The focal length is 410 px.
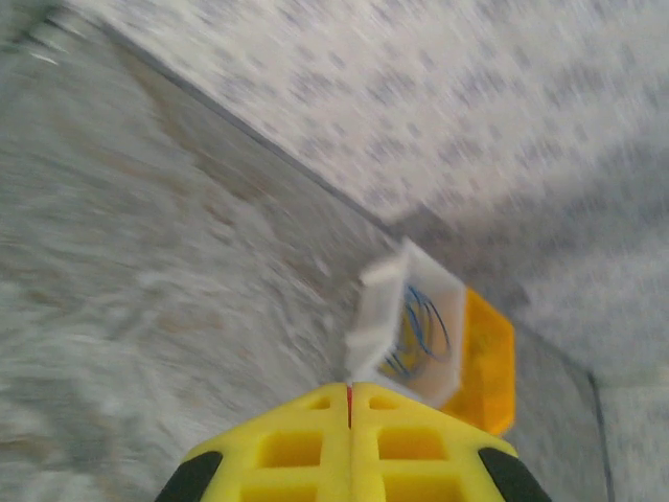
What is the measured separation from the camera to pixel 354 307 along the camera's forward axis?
0.520 metres

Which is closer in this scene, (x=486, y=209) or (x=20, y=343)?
(x=20, y=343)

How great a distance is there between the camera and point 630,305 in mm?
687

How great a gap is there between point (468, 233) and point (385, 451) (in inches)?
22.29

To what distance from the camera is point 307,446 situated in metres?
0.073

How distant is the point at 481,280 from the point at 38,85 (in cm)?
64.7

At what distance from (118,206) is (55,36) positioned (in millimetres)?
179

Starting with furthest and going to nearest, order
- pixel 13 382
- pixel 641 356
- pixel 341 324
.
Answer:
pixel 641 356
pixel 341 324
pixel 13 382

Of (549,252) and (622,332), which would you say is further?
(622,332)

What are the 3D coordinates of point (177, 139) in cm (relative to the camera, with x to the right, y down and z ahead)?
(-17.1, -11.8, 43.0)

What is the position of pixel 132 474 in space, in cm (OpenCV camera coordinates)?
(-16.0, 17.2, 31.3)

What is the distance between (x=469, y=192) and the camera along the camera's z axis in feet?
1.753

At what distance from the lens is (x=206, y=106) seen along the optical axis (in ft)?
1.537

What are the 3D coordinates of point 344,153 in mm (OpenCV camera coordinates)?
(6, -123, 514)

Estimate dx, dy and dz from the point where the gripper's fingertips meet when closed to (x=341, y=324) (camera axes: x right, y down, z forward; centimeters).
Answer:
(0.1, 5.3, 40.4)

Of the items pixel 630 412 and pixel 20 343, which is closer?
pixel 20 343

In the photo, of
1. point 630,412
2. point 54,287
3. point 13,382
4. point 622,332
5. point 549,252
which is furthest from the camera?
point 630,412

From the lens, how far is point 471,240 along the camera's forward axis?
24.22 inches

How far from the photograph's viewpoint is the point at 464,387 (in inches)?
23.68

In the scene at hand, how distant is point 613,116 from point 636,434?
80.0 centimetres

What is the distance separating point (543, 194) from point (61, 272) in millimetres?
521

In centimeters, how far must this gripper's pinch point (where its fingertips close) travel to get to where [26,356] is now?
30.7

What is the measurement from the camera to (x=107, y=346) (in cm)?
32.9

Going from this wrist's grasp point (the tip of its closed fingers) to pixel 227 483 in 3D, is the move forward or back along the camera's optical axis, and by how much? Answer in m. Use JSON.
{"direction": "back", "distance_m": 0.036}

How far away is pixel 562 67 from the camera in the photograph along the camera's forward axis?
37.6 cm

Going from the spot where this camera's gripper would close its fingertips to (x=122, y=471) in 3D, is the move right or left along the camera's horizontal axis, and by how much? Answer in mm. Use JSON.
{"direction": "left", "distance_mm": 167}

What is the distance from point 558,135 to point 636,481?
0.818 metres
